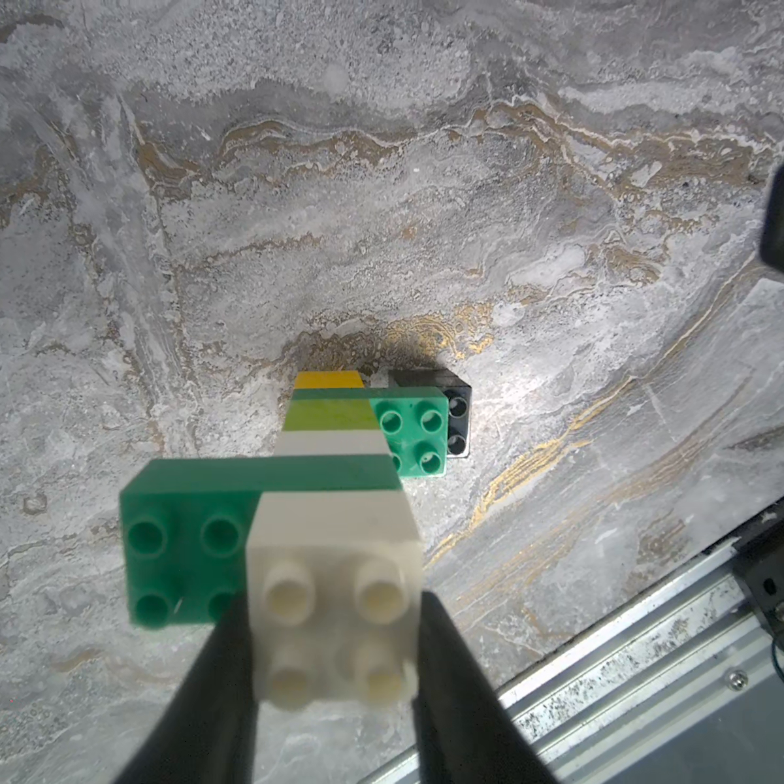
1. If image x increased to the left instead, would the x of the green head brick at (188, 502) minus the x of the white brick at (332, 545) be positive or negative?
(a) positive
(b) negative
a
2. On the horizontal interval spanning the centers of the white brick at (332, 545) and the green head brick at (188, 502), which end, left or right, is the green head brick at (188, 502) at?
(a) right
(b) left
b
